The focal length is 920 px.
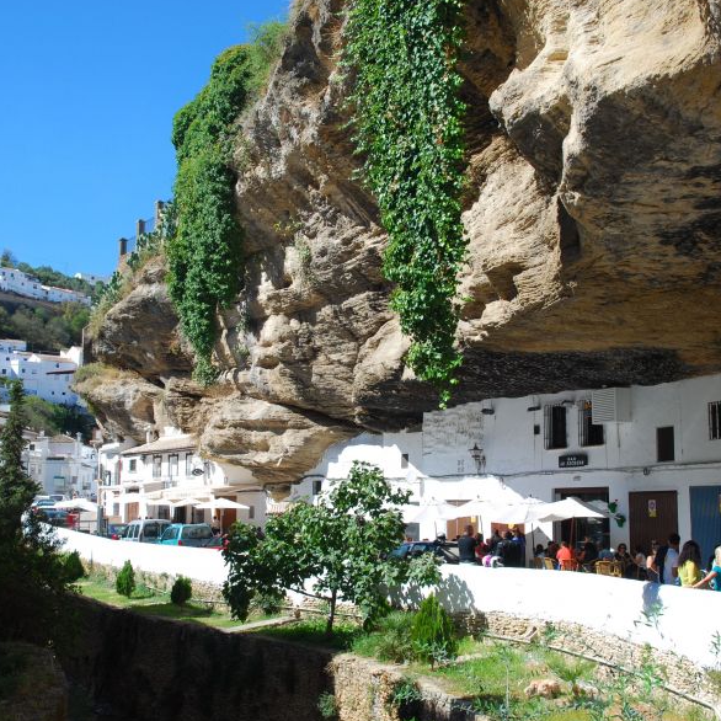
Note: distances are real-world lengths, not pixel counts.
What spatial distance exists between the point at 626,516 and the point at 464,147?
9020 millimetres

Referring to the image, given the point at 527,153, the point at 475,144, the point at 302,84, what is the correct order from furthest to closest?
the point at 302,84, the point at 475,144, the point at 527,153

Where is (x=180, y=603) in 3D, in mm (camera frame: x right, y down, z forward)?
(-4125, 5560, 20902)

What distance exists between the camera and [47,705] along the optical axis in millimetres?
9625

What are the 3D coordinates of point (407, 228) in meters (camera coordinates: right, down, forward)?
(0.74, -2.08, 14.44)

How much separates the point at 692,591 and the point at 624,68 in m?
5.82

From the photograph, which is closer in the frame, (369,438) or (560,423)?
(560,423)

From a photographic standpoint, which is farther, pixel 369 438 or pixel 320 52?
pixel 369 438

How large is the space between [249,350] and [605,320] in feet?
42.6

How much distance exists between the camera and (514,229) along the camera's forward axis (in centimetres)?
1339

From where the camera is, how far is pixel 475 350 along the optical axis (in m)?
16.8

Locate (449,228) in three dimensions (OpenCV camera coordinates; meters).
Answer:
(1.34, -1.99, 13.82)

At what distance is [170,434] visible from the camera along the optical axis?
119 feet

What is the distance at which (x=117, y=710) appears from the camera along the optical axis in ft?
62.4

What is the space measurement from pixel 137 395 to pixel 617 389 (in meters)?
23.0

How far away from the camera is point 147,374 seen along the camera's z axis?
3561 cm

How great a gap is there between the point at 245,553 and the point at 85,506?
30369 mm

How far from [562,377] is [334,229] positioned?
5711 millimetres

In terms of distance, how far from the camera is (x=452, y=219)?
542 inches

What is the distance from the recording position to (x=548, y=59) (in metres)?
10.6

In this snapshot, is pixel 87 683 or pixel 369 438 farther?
pixel 369 438

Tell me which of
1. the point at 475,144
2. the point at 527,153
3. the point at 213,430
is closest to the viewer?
the point at 527,153

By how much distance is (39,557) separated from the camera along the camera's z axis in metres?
15.5
